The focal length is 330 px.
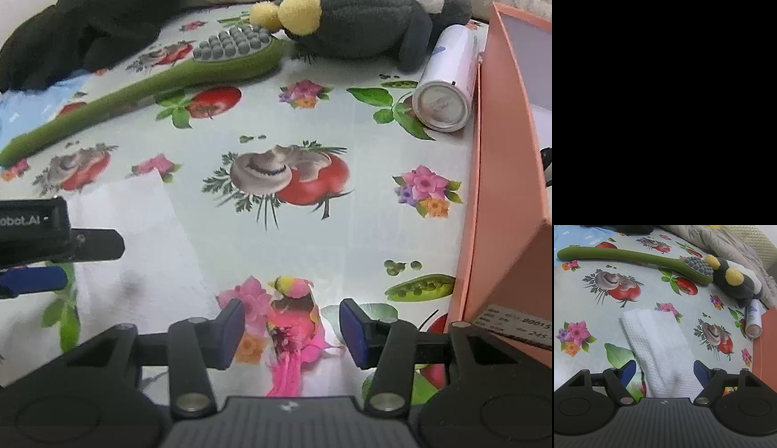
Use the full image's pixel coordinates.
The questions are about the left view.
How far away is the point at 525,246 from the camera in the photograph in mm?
97

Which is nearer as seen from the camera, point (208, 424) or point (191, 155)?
point (208, 424)

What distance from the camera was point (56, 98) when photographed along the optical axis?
480mm

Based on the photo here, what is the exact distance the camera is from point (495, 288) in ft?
0.398

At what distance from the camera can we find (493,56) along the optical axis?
0.229 m

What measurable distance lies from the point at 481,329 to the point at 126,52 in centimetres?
64.5

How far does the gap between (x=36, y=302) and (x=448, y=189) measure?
372 mm

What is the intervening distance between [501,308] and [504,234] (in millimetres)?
36

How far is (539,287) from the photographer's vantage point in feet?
0.345

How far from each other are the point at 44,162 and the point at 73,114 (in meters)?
0.075

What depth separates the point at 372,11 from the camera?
295 mm

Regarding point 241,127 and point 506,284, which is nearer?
point 506,284

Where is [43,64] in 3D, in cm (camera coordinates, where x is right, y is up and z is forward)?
(-49.3, 33.5, 50.8)

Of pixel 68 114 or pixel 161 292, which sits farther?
pixel 68 114

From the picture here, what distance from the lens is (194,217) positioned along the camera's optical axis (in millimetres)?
268

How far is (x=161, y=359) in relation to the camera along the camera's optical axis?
9.3 cm

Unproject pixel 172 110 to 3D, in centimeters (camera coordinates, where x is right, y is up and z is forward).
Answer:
(-12.6, 13.8, 37.6)
